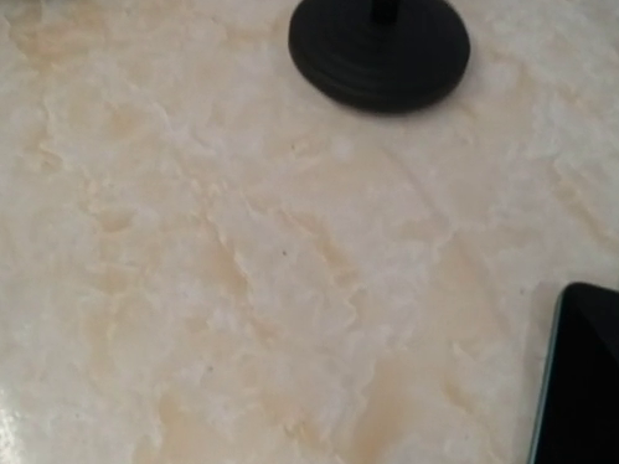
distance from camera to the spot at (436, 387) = 289 mm.
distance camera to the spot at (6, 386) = 284 mm.
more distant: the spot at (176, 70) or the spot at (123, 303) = The spot at (176, 70).
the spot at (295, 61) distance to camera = 386 mm.
